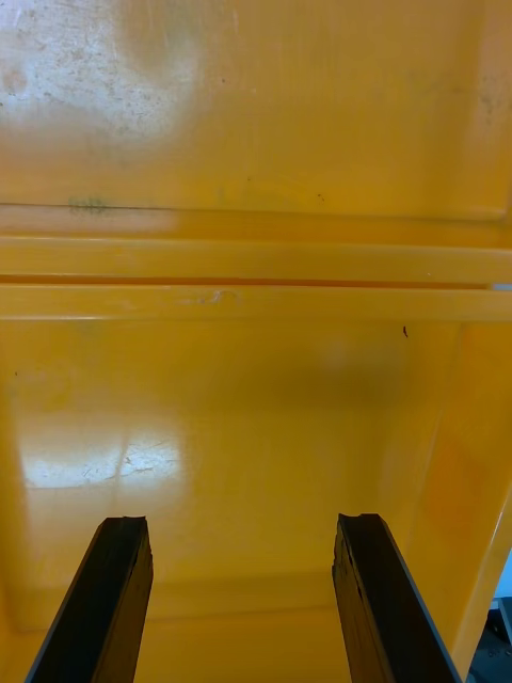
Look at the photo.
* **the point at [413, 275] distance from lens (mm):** 173
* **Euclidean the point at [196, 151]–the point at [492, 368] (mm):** 202
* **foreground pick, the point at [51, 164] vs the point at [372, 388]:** point at [51, 164]
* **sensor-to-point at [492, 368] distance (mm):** 239
